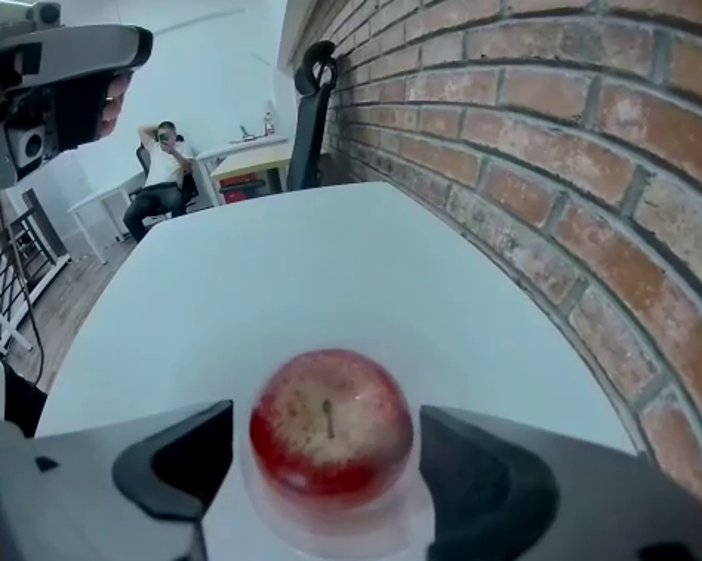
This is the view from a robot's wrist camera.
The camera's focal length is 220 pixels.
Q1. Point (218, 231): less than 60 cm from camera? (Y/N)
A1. Y

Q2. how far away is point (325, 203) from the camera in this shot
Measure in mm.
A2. Close to 450 mm.

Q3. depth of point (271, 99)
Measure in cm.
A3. Its depth is about 179.5 cm.

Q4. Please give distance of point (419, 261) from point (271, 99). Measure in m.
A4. That's roughly 2.450 m.

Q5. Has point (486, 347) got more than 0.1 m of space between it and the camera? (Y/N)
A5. Y

